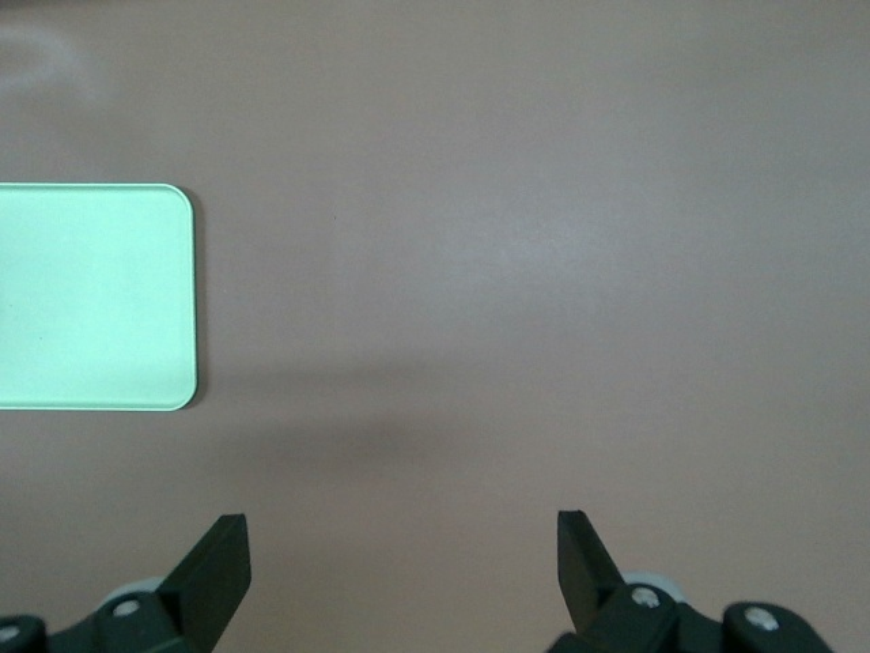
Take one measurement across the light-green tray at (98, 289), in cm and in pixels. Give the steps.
True size ≈ 26.6 cm
Edges: (97, 184), (97, 408)
Apparent size = 408 - 184 = 224 px
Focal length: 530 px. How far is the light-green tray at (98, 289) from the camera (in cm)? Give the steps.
Depth = focal length × true size / apparent size = 530 × 26.6 / 224 = 62.9 cm
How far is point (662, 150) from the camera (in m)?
0.598
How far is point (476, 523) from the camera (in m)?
0.628
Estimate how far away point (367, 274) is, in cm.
61.3
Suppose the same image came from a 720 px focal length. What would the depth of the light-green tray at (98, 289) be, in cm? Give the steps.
Depth = focal length × true size / apparent size = 720 × 26.6 / 224 = 85.5 cm
